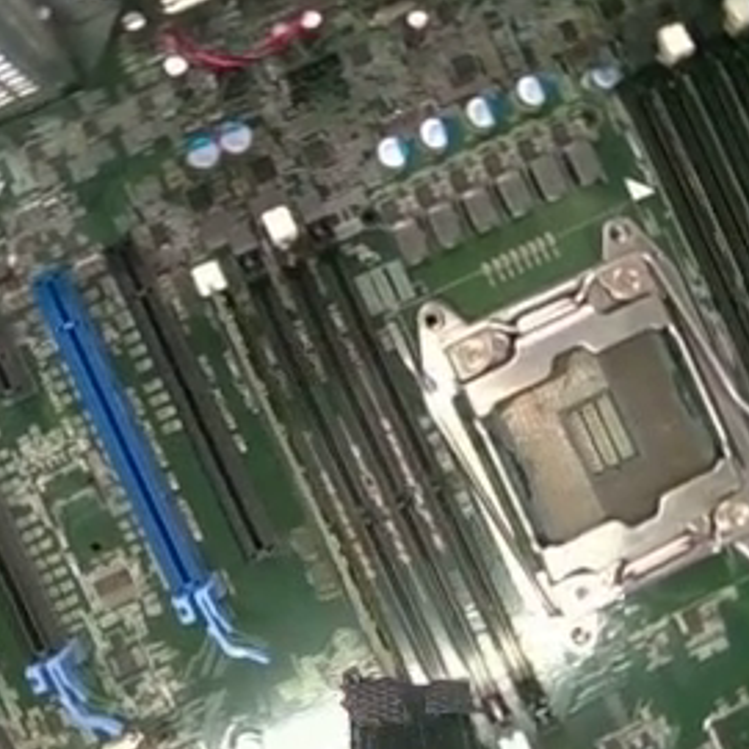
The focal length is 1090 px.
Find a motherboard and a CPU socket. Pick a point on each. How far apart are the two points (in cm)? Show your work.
Motherboard: at (454, 338), depth ≈ 29.3 cm
CPU socket: at (614, 449), depth ≈ 29.6 cm
Offset across the image ≈ 5.3 cm
Depth offset = 29.6 - 29.3 = 0.3 cm
Straight-line distance = √(offset across the image² + depth offset²) = √(5.3² + 0.3²) = 5.3 cm
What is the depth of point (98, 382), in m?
0.28
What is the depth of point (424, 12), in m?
0.29
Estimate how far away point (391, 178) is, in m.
0.30
